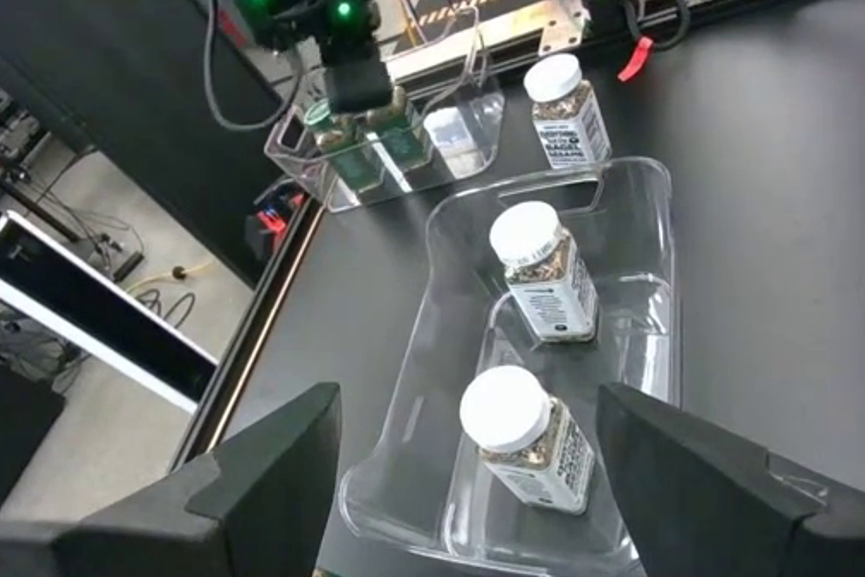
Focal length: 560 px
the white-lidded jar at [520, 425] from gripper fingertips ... 0.18 m.
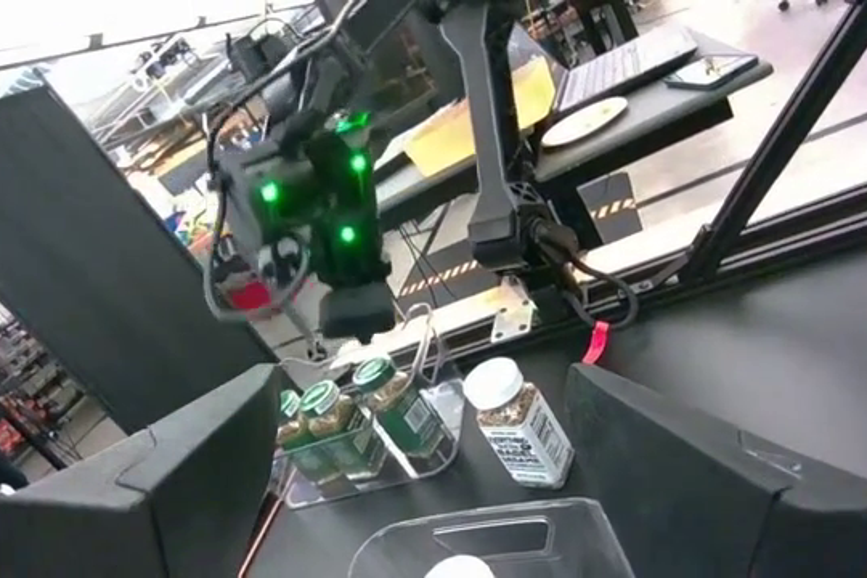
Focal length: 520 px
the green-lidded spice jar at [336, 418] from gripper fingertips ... 0.45 m.
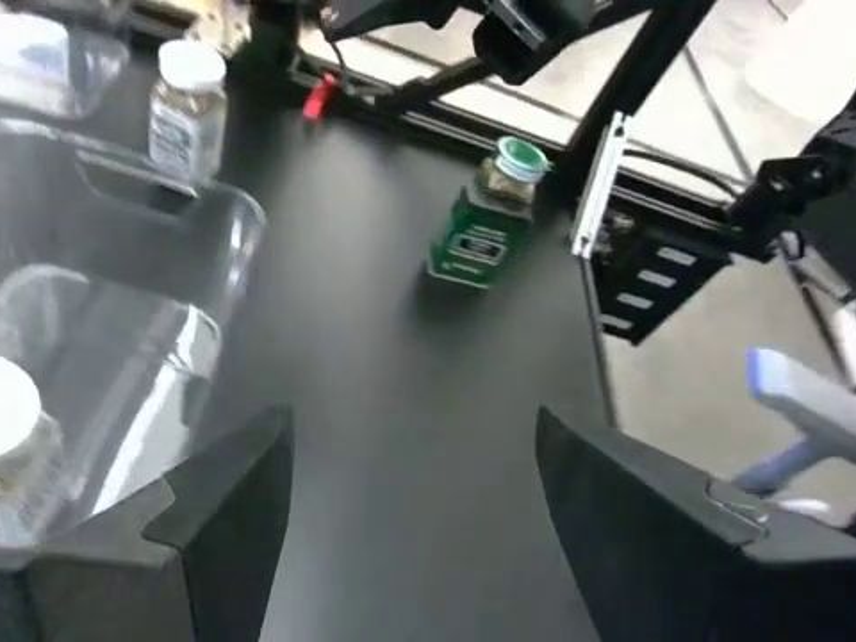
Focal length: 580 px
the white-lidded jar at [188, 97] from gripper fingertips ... 0.38 m.
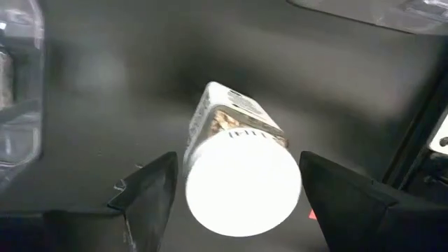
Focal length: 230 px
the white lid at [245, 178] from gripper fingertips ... 0.02 m.
